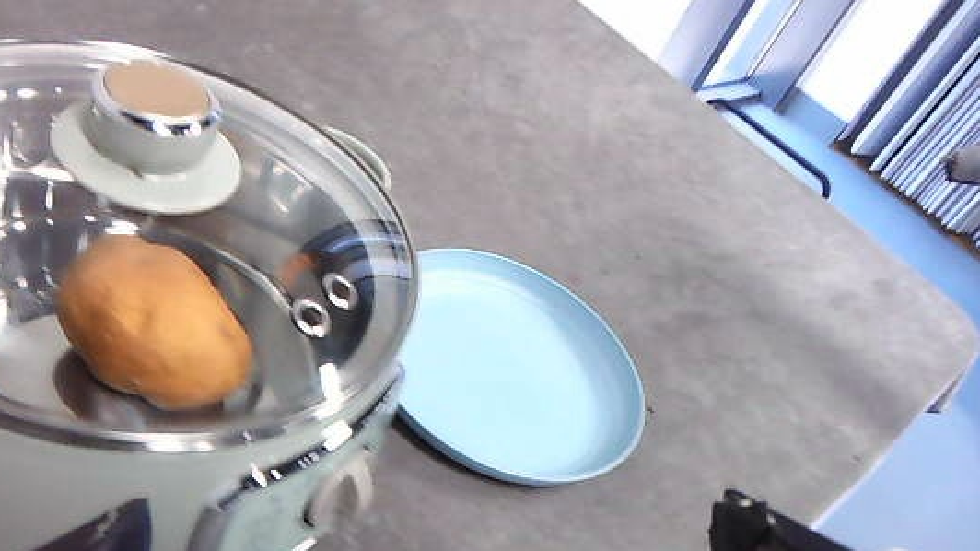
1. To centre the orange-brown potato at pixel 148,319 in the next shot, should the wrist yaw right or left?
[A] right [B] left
B
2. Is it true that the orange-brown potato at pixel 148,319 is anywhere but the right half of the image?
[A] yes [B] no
A
